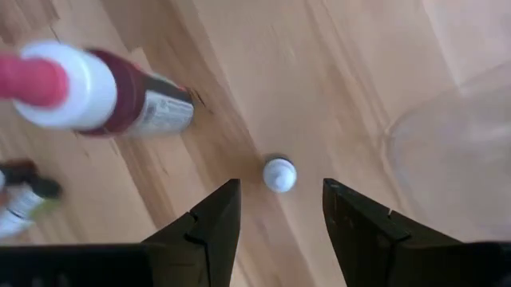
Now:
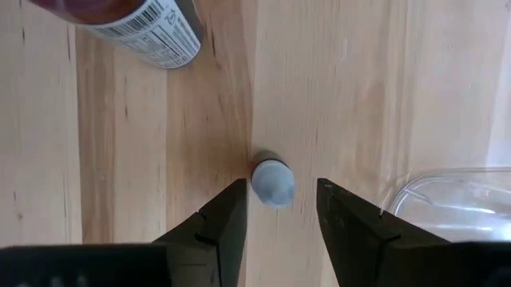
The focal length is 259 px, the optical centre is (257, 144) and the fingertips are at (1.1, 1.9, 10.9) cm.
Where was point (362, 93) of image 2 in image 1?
[321, 76]
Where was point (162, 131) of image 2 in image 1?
[193, 172]
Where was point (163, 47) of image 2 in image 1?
[167, 121]
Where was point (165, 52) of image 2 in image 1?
[171, 122]
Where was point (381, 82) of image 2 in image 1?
[332, 64]
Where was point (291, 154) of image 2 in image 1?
[291, 150]
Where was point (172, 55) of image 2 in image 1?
[176, 121]
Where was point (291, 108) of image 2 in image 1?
[274, 116]
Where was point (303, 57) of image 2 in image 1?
[265, 74]
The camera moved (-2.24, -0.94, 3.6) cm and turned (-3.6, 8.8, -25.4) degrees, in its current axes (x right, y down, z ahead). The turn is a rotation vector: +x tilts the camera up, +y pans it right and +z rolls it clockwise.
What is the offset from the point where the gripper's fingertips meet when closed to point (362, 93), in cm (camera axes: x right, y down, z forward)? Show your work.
In image 1: (321, 76)
Lens distortion: small
Without the rotation = (321, 76) rotated by (3.6, -8.8, 25.4) degrees = (308, 86)
Disparity in x = 308 - 362 = -54 px
Pixels from centre = 308 - 257 = 51 px
Depth = (focal length × move right - pixels from centre × move ahead) / disparity = (259 × (-2.24) - 51 × 3.6) / (-54) = (-580.16 - 183.6) / (-54) = -763.76 / (-54) = 14.1 cm
Right of the camera = (x - centre x) × depth / focal length = (362 - 257) × 14.1 / 259 = 5.7 cm
Down from the camera = (y - centre y) × depth / focal length = (93 - 144) × 14.1 / 259 = -2.8 cm
Offset = (right, down, depth) - fingertips = (5.7, -2.8, 14.1) - (1.1, 1.9, 10.9) = (4.6, -4.7, 3.2) cm
Would the fingertips close on that exact spot? no
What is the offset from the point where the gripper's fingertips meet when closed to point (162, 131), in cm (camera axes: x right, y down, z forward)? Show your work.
In image 1: (193, 172)
Lens distortion: small, but the parallax is too slight for a reliable depth
Depth ≈ 13.5 cm
Right of the camera = (x - centre x) × depth / focal length = (162 - 257) × 13.5 / 259 = -5.0 cm
Down from the camera = (y - centre y) × depth / focal length = (131 - 144) × 13.5 / 259 = -0.7 cm
Offset = (right, down, depth) - fingertips = (-5.0, -0.7, 13.5) - (1.1, 1.9, 10.9) = (-6.1, -2.6, 2.6) cm
Would the fingertips close on that exact spot? no
